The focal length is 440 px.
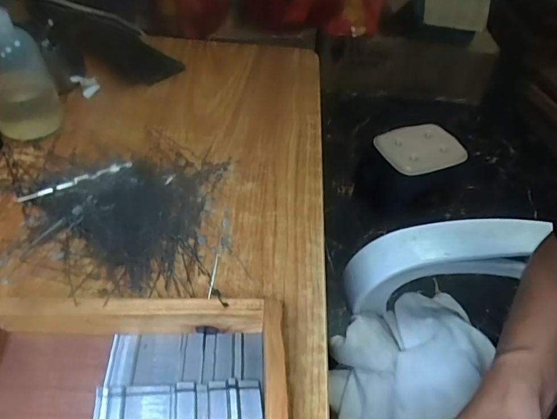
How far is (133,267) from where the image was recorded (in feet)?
1.138

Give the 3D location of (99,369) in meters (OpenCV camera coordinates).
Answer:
(-0.118, 0.106, 0.288)

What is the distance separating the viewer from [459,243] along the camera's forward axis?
0.508 meters

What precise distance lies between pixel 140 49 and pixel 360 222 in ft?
3.484

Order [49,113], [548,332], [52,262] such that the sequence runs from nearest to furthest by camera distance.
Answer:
[548,332]
[52,262]
[49,113]

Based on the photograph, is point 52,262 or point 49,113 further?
point 49,113

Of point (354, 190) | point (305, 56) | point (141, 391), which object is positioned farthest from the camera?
point (354, 190)

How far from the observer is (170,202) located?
39.3cm

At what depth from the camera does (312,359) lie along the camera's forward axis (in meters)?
0.309

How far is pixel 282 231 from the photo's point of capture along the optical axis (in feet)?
1.265

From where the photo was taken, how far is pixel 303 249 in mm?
375

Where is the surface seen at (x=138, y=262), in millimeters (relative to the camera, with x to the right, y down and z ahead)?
(-113, 42, 351)

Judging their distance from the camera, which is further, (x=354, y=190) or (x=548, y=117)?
(x=548, y=117)

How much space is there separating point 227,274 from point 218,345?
0.212 feet

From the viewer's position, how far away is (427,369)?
43.8 centimetres

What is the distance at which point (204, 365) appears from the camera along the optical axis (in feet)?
0.952

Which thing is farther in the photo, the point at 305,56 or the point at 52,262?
the point at 305,56

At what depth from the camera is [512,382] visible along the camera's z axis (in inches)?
10.89

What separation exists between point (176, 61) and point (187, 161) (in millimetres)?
206

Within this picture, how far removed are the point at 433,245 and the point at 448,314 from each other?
10.2 cm

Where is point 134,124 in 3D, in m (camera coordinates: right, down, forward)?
(-0.159, -0.094, 0.483)

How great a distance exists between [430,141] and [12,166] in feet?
4.283

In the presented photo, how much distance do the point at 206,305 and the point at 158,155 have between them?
8.02 inches
